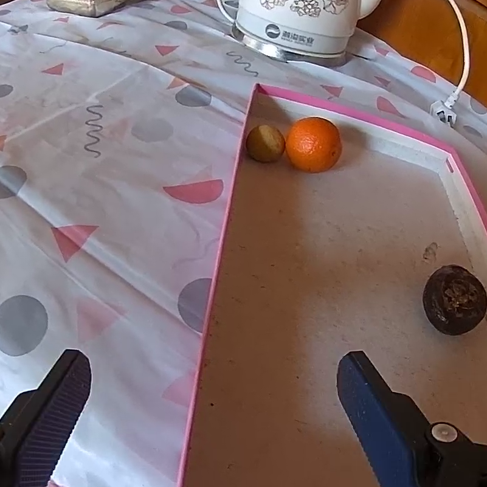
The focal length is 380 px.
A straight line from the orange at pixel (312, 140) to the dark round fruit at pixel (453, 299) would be 13.0 centimetres long.
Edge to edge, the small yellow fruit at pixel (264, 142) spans 2.6 centimetres.
